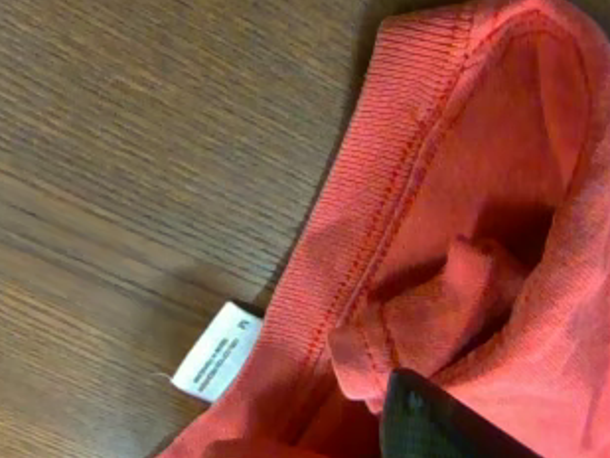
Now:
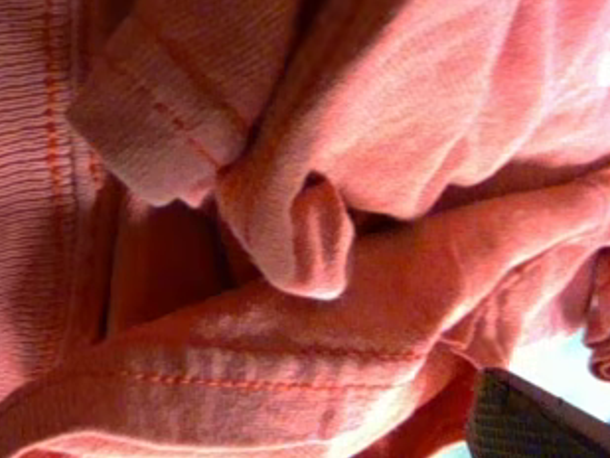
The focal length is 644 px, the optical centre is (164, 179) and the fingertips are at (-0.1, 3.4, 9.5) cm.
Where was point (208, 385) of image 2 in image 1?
out of view
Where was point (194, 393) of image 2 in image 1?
out of view
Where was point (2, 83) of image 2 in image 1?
[309, 301]
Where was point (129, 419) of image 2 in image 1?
out of view
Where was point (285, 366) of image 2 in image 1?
out of view
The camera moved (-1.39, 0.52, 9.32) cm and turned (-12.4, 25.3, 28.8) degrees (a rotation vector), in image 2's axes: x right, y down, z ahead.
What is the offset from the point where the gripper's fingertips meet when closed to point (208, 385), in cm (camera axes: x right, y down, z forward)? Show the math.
In image 1: out of view, so can't triangulate
Estimated depth ≈ 9.6 cm
Right of the camera = (x − centre x) × depth / focal length = (208 − 164) × 9.6 / 644 = 0.7 cm
Down from the camera = (y − centre y) × depth / focal length = (385 − 179) × 9.6 / 644 = 3.1 cm
From the fingertips = (right, down, depth) − fingertips = (0.7, 3.1, 9.6) − (-0.1, 3.4, 9.5) = (0.8, -0.3, 0.1) cm
Between the fingers? yes
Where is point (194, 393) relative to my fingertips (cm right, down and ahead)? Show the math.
In image 1: out of view, so can't triangulate
Estimated depth ≈ 9.4 cm
Right of the camera = (x − centre x) × depth / focal length = (194 − 164) × 9.4 / 644 = 0.4 cm
Down from the camera = (y − centre y) × depth / focal length = (393 − 179) × 9.4 / 644 = 3.1 cm
From the fingertips = (right, down, depth) − fingertips = (0.4, 3.1, 9.4) − (-0.1, 3.4, 9.5) = (0.5, -0.3, -0.1) cm
Between the fingers? yes
